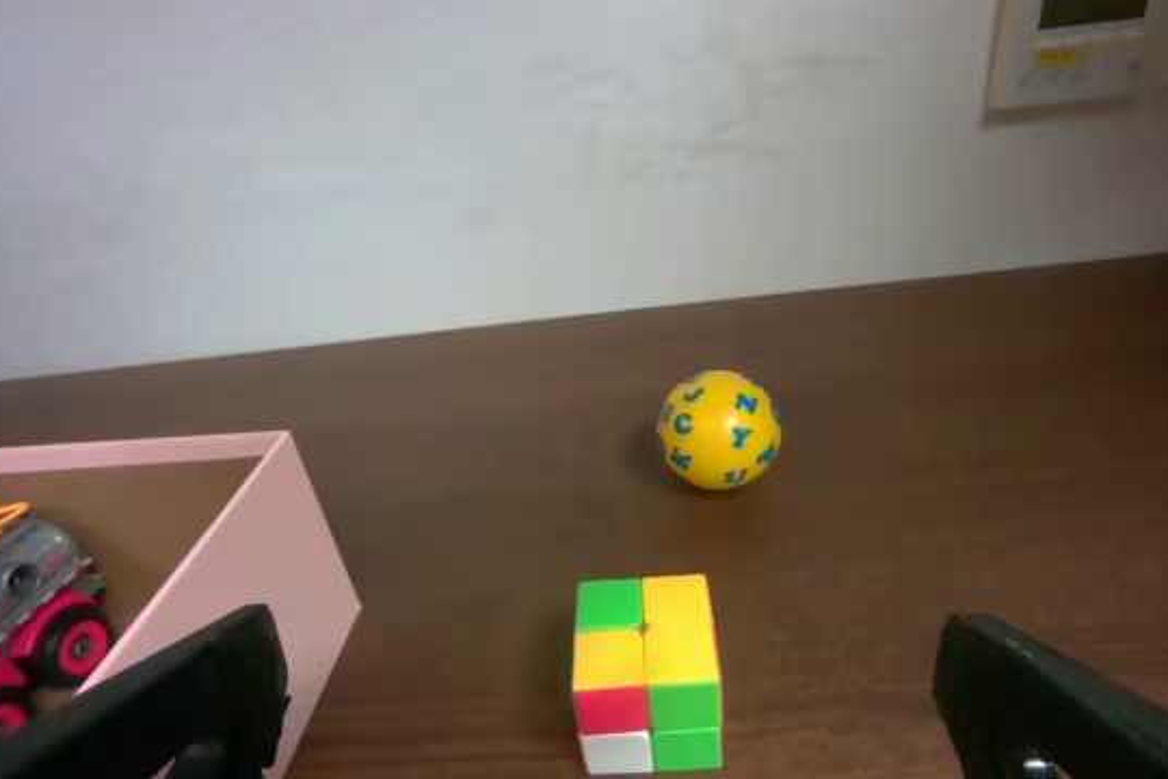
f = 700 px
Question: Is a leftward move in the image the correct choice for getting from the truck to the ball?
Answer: no

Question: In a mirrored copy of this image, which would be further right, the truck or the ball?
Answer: the truck

